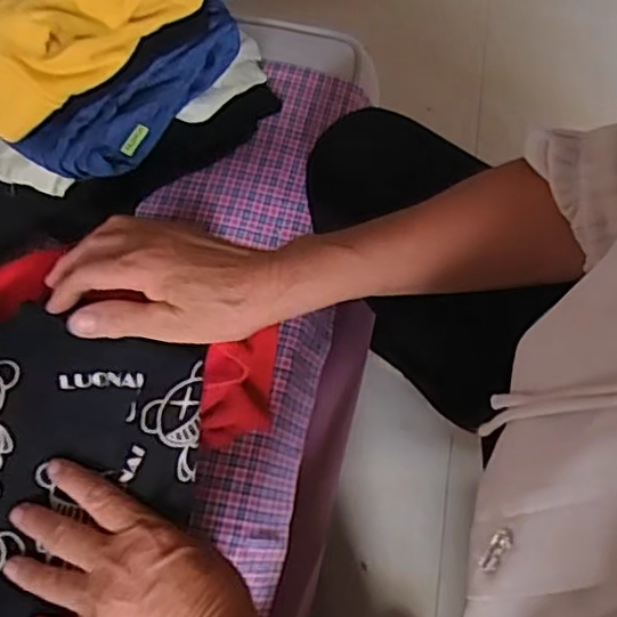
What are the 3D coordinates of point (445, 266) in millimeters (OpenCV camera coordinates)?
(84, -26, 404)

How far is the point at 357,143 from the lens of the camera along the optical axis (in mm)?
524

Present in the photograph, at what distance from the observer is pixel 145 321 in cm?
41.7

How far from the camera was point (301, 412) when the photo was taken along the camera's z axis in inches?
24.21

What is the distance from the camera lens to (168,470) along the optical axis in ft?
1.516

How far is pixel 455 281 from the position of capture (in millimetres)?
414

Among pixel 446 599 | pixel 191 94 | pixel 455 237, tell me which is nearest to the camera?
pixel 455 237

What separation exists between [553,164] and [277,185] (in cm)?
30.8

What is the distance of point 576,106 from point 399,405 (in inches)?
26.19

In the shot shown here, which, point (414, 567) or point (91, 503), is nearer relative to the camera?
point (91, 503)

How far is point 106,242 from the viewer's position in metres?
0.448

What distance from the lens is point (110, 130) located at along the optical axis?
508 millimetres

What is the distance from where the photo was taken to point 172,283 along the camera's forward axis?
41.6 centimetres

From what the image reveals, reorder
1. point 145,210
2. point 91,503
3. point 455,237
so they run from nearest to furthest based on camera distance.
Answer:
1. point 455,237
2. point 91,503
3. point 145,210

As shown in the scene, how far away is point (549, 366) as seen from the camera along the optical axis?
0.296 metres

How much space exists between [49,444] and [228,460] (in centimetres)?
12.7

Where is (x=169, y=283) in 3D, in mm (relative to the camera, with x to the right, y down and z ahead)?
(-79, -17, 416)

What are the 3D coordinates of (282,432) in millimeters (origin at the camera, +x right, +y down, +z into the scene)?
(-18, 98, 582)

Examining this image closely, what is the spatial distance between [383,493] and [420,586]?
11.5 cm

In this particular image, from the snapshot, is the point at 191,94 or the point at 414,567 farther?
the point at 414,567

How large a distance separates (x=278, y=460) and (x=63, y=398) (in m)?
0.178

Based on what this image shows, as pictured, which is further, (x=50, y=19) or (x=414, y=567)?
(x=414, y=567)

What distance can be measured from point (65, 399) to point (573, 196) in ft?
1.126
